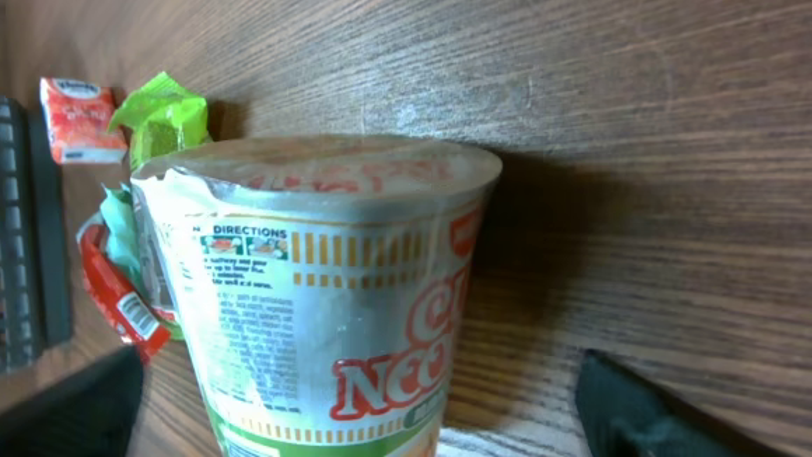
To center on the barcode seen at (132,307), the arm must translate left.
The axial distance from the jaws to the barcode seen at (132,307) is 17.0 cm.
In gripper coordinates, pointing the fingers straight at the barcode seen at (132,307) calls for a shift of 15.1 cm to the left and 11.5 cm down.
